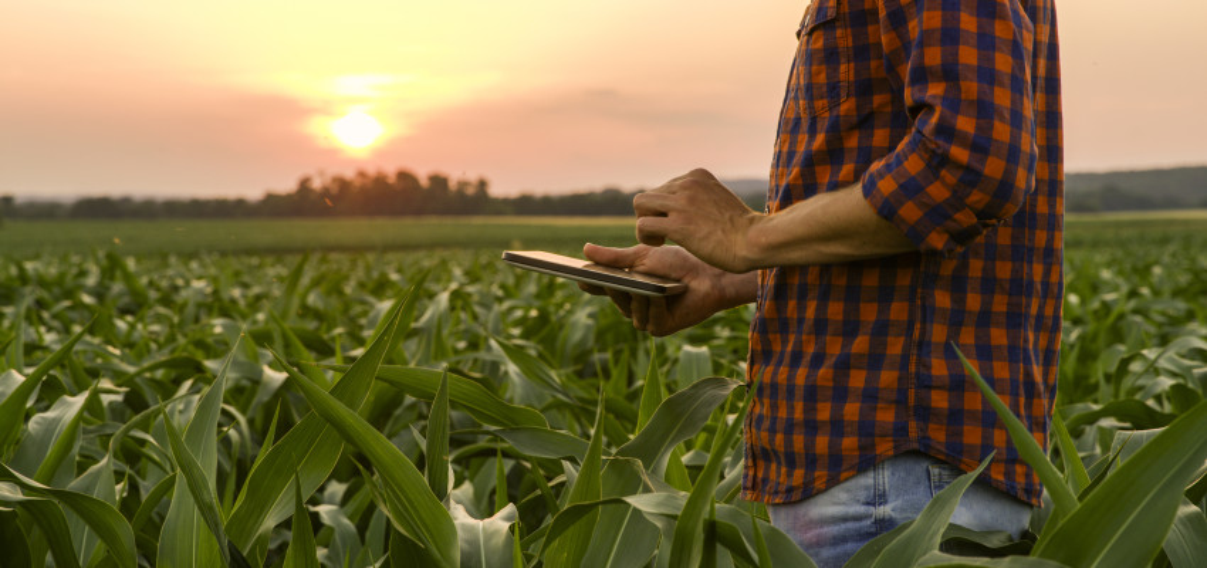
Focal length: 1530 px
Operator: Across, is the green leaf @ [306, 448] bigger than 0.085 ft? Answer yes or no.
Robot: Yes.
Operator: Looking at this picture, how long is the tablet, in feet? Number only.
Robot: 0.7
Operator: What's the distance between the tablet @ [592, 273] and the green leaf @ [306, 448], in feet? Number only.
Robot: 1.3
